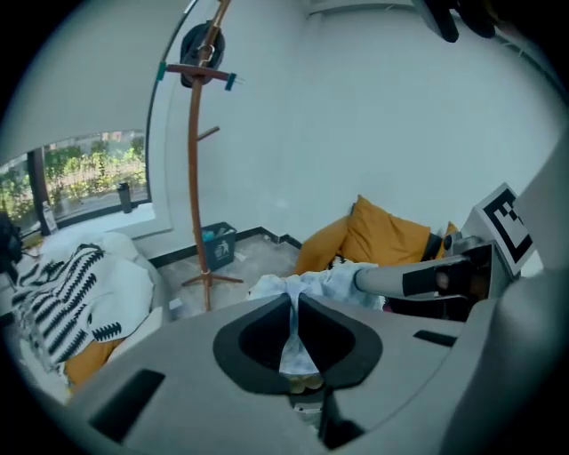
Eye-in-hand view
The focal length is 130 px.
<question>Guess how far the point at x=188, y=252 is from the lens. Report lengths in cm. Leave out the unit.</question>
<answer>88.1</answer>
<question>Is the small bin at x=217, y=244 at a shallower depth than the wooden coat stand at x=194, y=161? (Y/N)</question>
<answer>N</answer>
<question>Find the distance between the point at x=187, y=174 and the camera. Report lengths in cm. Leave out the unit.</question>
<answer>69.5</answer>
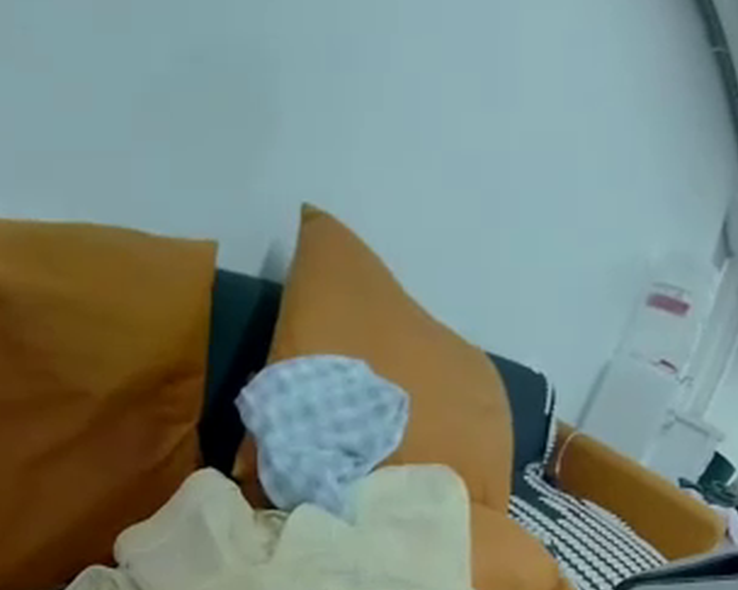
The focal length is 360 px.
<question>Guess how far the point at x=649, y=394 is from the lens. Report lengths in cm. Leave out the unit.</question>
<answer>120.2</answer>
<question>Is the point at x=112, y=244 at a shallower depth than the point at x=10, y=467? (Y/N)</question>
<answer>N</answer>
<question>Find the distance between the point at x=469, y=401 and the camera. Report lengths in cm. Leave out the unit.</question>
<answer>49.2</answer>
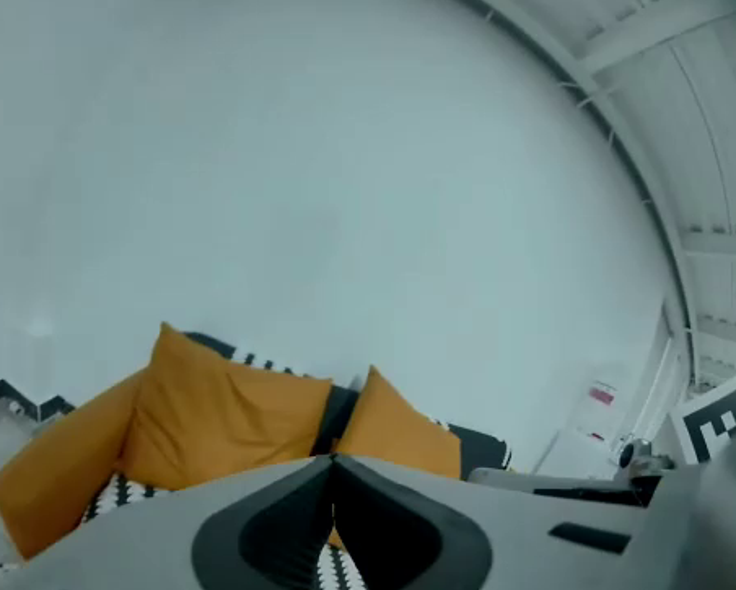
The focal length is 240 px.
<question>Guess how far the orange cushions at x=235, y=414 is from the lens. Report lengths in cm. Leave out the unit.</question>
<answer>47.3</answer>
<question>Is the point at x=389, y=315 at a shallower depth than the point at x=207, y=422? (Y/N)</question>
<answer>N</answer>
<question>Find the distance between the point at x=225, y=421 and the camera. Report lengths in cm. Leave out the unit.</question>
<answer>45.1</answer>
